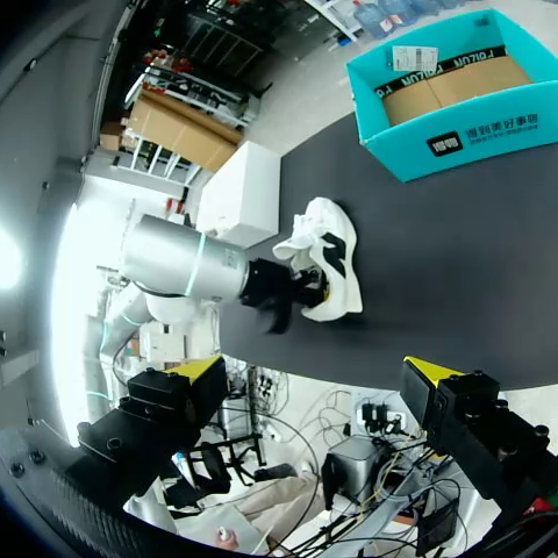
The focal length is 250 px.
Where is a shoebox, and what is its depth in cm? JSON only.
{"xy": [465, 87], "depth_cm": 35.3}
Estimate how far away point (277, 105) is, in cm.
270.8
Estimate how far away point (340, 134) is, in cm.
61.6
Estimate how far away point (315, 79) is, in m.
2.22
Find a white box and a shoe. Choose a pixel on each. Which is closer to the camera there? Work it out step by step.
White box: at (240, 202), depth ≈ 64.6 cm
Shoe: at (322, 241), depth ≈ 47.8 cm
Comparison: 47.8 < 64.6
Closer to the camera: shoe
